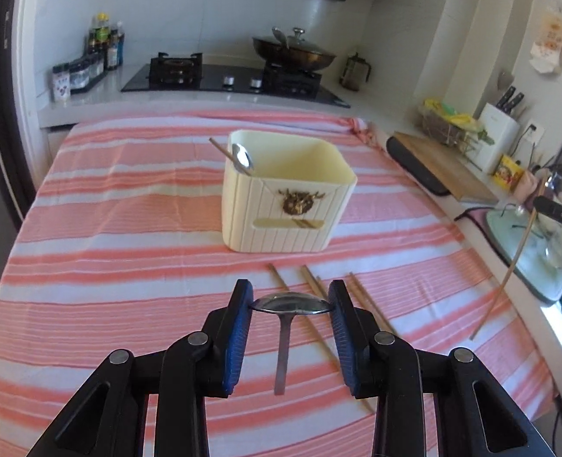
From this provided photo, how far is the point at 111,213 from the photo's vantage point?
35.7 centimetres

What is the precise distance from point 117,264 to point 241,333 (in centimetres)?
29.2

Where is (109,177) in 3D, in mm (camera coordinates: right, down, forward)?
(-314, -89, 414)

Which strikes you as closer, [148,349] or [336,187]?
[148,349]

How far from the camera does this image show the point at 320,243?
38.6cm

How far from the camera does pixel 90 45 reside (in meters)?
0.644

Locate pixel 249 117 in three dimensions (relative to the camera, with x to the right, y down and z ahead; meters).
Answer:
(-0.084, -0.288, 0.656)

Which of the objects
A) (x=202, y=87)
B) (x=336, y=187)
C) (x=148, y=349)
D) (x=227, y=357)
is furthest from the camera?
(x=202, y=87)

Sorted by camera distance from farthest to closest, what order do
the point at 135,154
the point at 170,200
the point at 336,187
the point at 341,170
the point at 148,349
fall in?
the point at 135,154 → the point at 170,200 → the point at 341,170 → the point at 336,187 → the point at 148,349

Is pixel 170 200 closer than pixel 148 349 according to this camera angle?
No

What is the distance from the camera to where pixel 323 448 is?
0.199 m

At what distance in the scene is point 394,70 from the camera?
92.6 centimetres

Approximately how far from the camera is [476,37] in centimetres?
64.6

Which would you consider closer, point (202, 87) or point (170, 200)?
point (170, 200)

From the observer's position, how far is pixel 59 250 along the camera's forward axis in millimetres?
284

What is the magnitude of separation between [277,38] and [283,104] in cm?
19.9

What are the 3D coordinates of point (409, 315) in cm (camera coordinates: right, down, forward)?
(18.4, 12.7, 34.3)

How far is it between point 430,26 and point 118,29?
4.074 feet

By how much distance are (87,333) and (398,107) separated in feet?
3.856

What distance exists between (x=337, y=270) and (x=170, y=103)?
561 millimetres

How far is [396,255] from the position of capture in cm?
43.1

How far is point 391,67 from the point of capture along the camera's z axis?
938 millimetres

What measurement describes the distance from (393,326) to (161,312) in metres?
0.293
